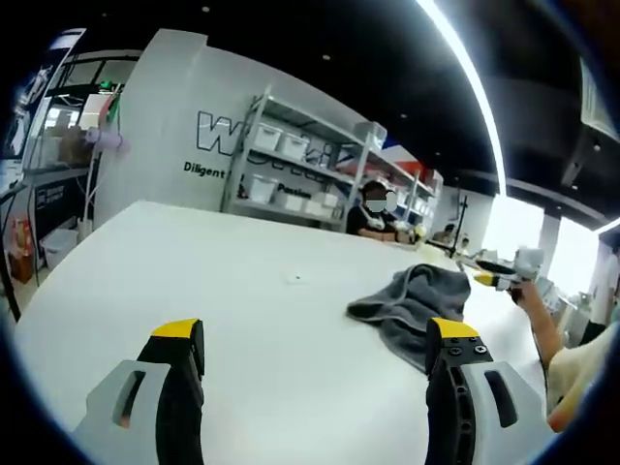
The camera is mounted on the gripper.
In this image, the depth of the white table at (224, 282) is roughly 32 centimetres.
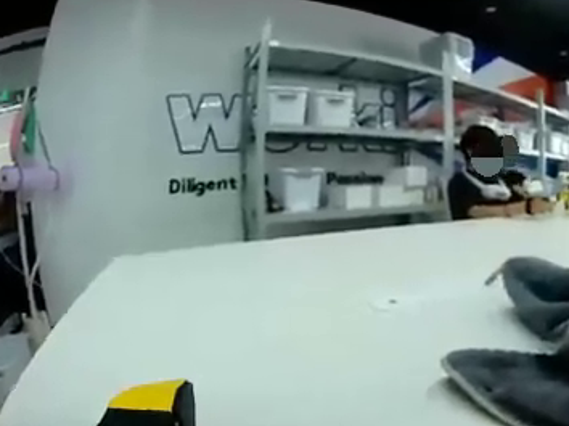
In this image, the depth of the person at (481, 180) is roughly 155 centimetres.
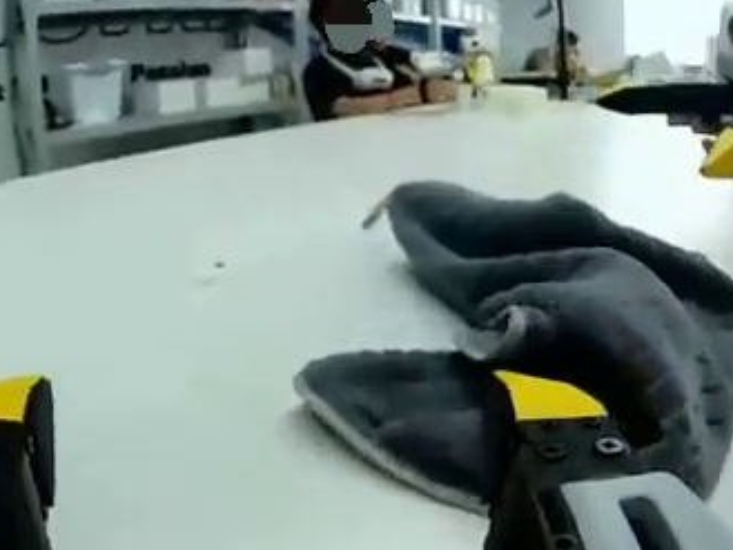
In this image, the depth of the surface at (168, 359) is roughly 27 centimetres.
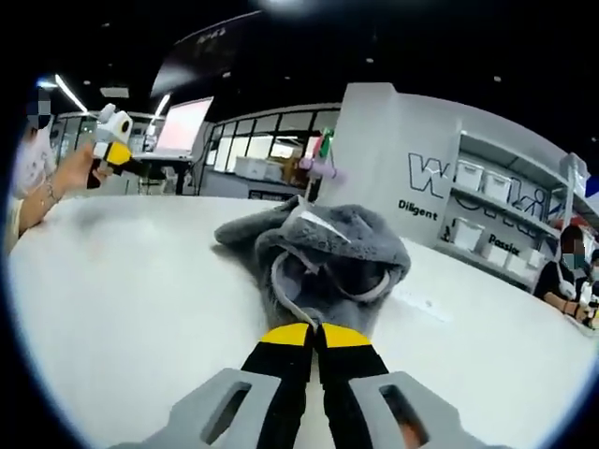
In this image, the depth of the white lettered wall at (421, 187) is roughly 217 centimetres.
